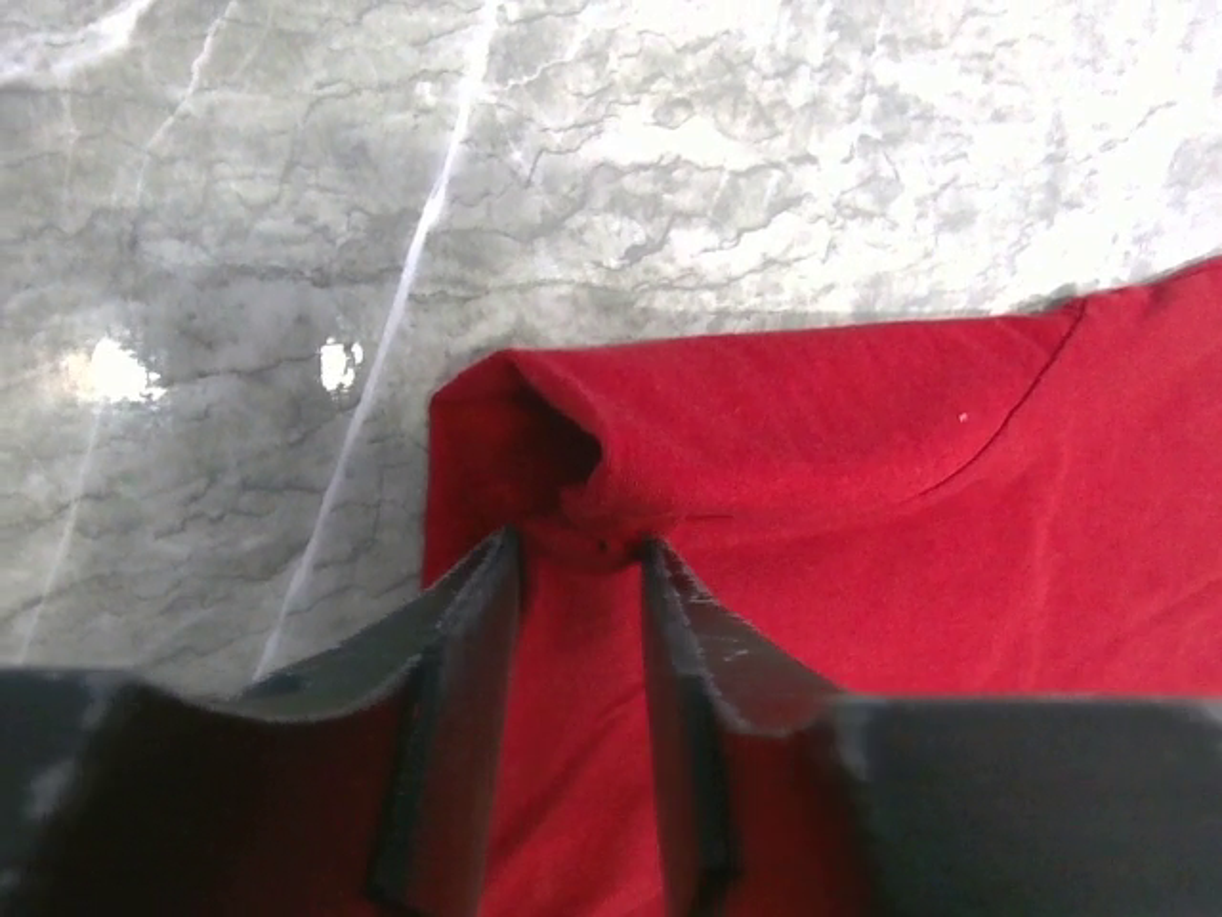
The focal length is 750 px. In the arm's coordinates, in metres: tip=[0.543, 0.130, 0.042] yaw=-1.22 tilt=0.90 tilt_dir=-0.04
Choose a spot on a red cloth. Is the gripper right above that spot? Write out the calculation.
Red cloth: pixel (948, 507)
Spot straight below the gripper: (553, 540)
Error right in the picture ≈ 0.122 m
Error up in the picture ≈ 0.001 m
Picture right, in the arm's axes = (cos(yaw), sin(yaw)) = (cos(-1.22), sin(-1.22)) = (0.344, -0.939)
Picture up, in the arm's axes = (-sin(yaw), cos(yaw)) = (0.939, 0.344)
Move = error right × picture right + error up × picture up = 0.122 × (0.344, -0.939) + 0.001 × (0.939, 0.344) = (0.043, -0.114) m
Target = tip + move = (0.543, 0.130) + (0.043, -0.114) = (0.586, 0.016) m
Distance to move = √(0.043² + (-0.114)²) = 0.122 m
Lined up (within 0.02 m)? 0.122 ≥ 0.02, so no
